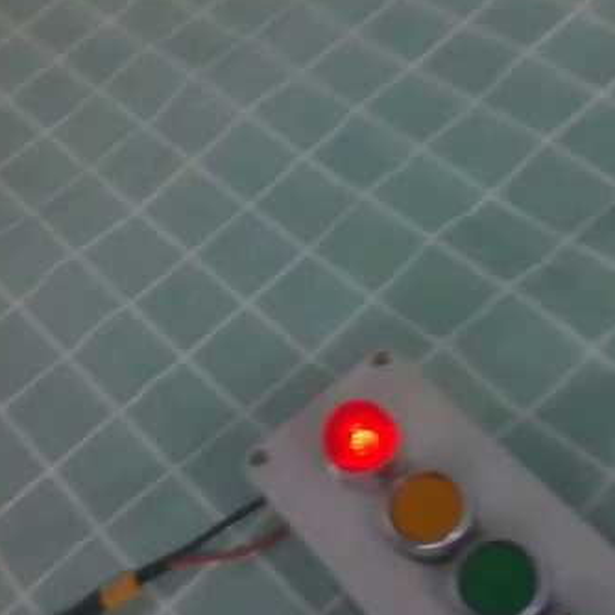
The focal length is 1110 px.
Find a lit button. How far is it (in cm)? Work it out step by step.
Location: (361, 438)
Endpoints: (333, 410), (386, 464)
Size in the image = √((386 - 333)² + (464 - 410)²) = 76 px
True size ≈ 2.6 cm
Depth = focal length · true size / size in the image = 1110 · 2.6 / 76 = 38.0 cm
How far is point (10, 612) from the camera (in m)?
0.471
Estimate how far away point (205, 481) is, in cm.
48.4
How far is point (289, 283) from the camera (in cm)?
53.9
